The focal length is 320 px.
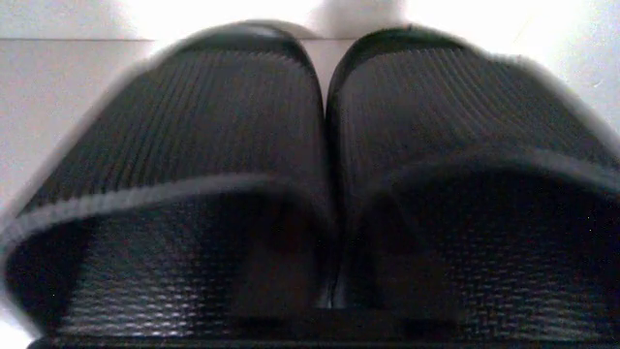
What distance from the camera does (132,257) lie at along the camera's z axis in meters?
0.093

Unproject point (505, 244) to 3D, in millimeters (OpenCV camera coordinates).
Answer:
(63, 23, 101)

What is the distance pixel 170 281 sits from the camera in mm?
90

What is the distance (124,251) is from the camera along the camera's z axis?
0.309 feet

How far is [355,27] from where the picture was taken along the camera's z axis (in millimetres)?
203

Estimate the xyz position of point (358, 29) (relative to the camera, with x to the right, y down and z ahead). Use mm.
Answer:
(33, -92, 204)

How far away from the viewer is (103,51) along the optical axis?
20.9cm

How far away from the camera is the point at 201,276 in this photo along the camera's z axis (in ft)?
0.299

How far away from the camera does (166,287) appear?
0.291 feet

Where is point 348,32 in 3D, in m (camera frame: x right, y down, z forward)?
(0.026, -0.090, 0.203)

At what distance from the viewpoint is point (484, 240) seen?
103 millimetres

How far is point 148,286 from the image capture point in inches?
3.50
